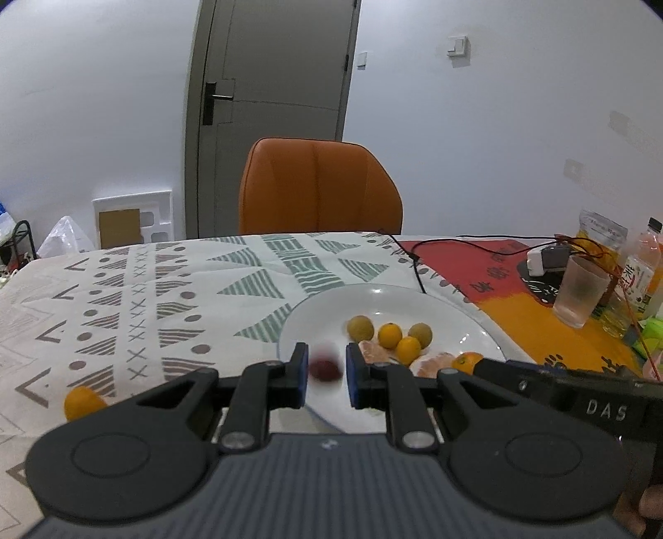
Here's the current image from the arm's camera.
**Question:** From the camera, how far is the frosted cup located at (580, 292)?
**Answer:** The frosted cup located at (580, 292) sits about 14.3 inches away.

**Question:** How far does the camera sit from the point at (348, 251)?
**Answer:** Close to 19.4 inches.

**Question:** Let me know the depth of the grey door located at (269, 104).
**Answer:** That's 56.4 inches.

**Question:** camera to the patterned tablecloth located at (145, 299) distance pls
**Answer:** The camera is 12.3 inches from the patterned tablecloth located at (145, 299).

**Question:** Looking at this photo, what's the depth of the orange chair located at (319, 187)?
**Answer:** The orange chair located at (319, 187) sits about 31.9 inches away.

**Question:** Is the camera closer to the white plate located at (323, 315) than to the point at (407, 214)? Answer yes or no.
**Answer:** Yes.

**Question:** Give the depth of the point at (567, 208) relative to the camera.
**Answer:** Looks like 24.9 inches.

